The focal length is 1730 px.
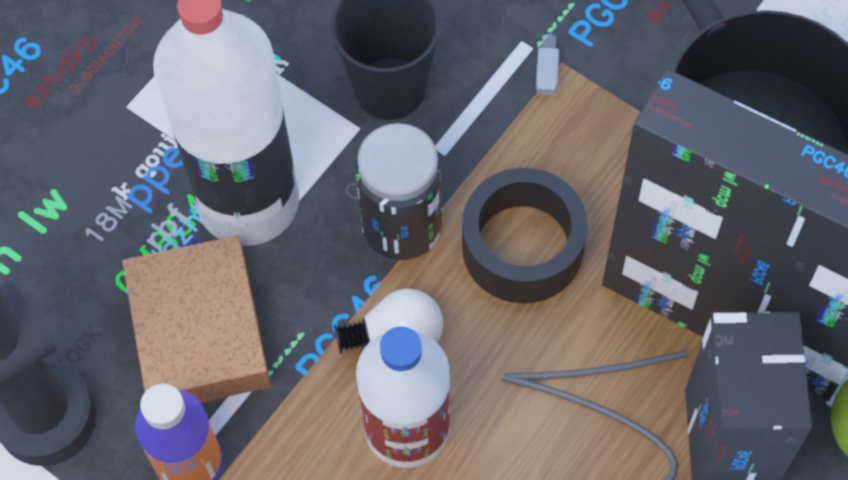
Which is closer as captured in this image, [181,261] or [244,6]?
[181,261]

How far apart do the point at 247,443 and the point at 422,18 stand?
0.385 m

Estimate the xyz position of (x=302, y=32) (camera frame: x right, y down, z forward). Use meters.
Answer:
(-0.109, -0.186, 1.554)

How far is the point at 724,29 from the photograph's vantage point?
145.1 cm

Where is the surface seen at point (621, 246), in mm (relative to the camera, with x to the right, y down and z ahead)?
(155, 5, 1361)

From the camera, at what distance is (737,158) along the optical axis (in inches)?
46.14

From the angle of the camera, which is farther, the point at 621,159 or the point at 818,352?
the point at 621,159

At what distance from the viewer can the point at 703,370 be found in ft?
4.273

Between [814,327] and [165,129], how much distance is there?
23.01 inches

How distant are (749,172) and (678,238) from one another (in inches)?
5.48

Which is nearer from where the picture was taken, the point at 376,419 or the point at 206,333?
the point at 376,419

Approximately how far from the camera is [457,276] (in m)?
1.451

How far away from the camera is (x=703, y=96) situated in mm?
1192

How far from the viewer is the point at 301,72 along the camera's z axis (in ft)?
5.044

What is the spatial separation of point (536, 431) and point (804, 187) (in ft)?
1.121

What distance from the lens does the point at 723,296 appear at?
1339 mm

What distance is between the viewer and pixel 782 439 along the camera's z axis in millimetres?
1242
